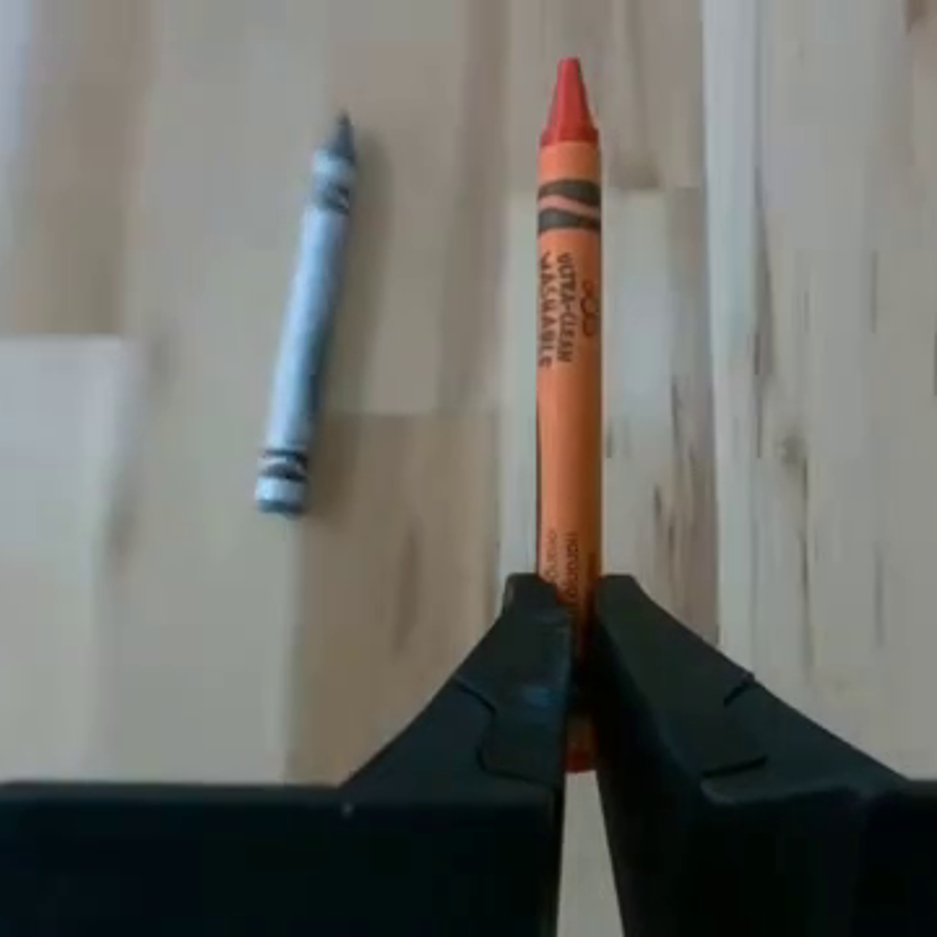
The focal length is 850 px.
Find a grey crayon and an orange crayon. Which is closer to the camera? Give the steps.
Grey crayon: pixel (303, 318), depth ~ 18.7 cm
Orange crayon: pixel (568, 339), depth ~ 10.1 cm
Depths: 10.1 < 18.7
Closer to the camera: orange crayon
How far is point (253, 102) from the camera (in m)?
0.199
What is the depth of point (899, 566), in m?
0.168
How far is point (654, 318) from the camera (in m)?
0.181
